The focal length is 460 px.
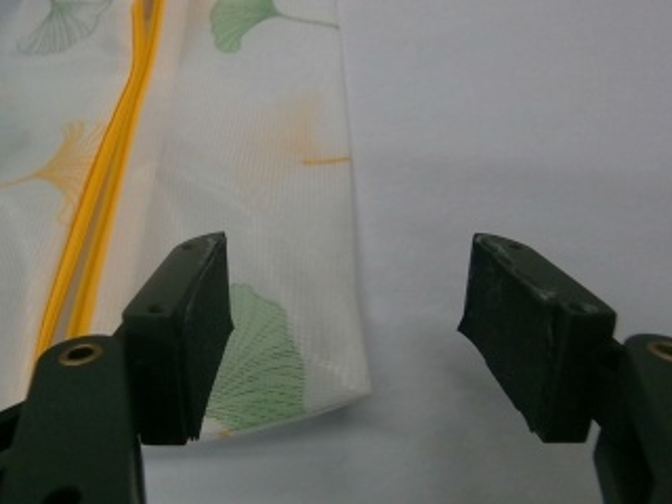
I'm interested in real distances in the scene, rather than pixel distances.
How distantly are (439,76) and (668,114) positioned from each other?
87mm

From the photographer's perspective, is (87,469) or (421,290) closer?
(87,469)

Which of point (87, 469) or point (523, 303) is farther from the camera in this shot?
point (523, 303)

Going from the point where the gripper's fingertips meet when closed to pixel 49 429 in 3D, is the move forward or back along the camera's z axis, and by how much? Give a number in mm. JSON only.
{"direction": "back", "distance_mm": 60}

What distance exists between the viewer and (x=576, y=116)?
0.181 meters

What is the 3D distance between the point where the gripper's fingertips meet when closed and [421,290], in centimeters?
5.5

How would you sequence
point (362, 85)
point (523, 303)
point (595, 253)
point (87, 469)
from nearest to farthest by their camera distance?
1. point (87, 469)
2. point (523, 303)
3. point (595, 253)
4. point (362, 85)

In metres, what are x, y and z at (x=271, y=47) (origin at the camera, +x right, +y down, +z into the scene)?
(-0.032, -0.101, 0.223)

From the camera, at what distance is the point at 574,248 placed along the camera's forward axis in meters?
0.159

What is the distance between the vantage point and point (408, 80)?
201mm

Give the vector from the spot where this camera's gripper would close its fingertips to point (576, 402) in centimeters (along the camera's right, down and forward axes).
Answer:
(3.6, 1.9, -3.4)

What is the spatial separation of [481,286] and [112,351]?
79 mm

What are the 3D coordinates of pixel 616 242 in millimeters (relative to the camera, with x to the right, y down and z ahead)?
(95, -3, 158)

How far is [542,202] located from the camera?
0.552 ft

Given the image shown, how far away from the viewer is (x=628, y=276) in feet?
0.499

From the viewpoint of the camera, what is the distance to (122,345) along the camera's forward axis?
0.066 metres

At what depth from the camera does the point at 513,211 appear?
169 millimetres

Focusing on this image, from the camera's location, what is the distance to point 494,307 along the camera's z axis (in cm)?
9.8

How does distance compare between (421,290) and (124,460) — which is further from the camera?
(421,290)

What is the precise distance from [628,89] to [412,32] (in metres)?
0.094

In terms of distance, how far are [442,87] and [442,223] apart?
0.066 metres

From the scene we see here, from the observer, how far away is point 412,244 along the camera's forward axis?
0.555ft

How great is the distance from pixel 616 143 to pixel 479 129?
49 millimetres

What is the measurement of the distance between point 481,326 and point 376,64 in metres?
0.144

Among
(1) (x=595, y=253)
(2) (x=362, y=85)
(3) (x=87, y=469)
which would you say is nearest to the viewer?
(3) (x=87, y=469)

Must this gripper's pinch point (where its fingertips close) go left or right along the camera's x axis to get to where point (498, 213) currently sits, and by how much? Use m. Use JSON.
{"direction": "right", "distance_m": 0.054}

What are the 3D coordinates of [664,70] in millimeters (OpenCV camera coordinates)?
(129, -71, 181)
